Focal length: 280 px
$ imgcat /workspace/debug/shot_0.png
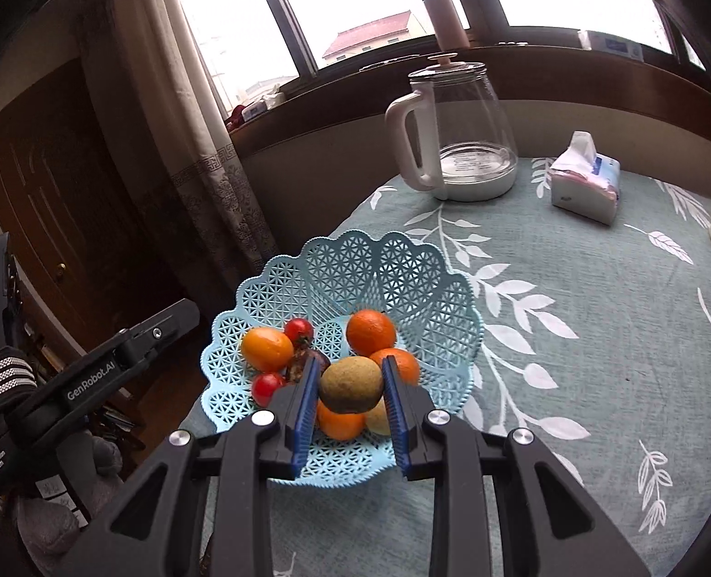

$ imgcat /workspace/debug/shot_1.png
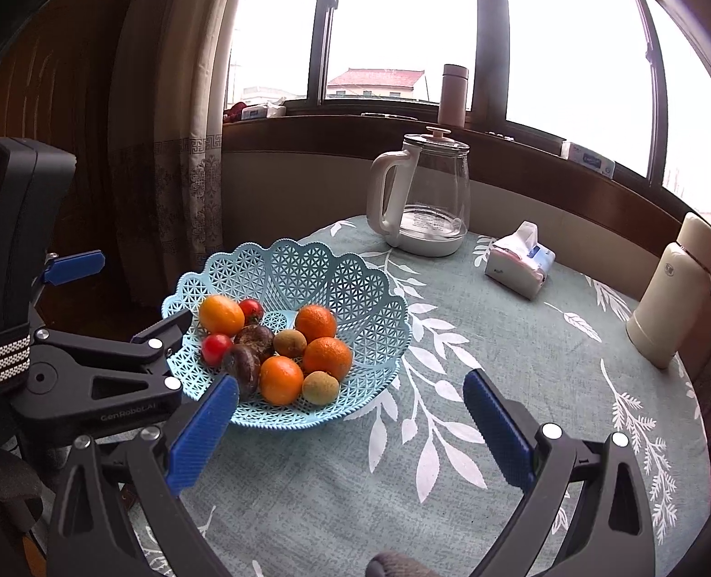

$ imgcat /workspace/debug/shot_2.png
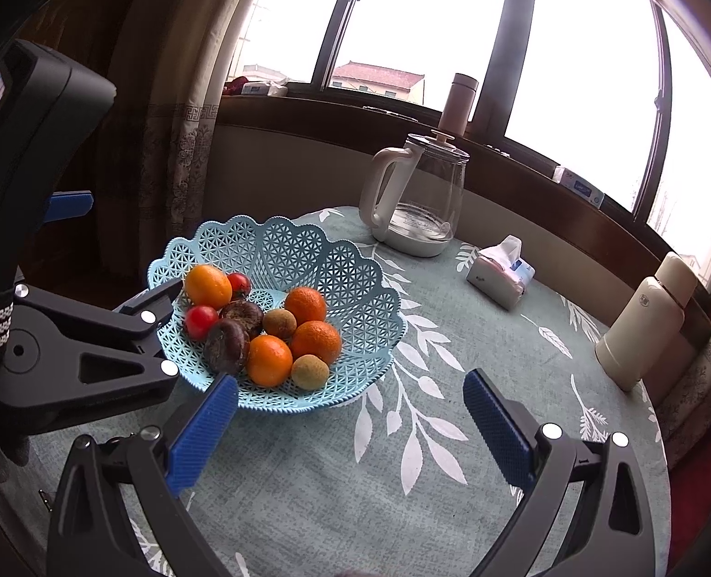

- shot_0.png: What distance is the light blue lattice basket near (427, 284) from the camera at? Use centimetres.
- 22.8 cm
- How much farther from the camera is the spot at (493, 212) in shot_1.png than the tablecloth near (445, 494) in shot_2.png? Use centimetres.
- 42.2 cm
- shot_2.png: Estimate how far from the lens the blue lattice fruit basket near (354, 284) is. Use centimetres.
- 29.0 cm
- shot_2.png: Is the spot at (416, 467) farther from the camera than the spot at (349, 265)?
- no
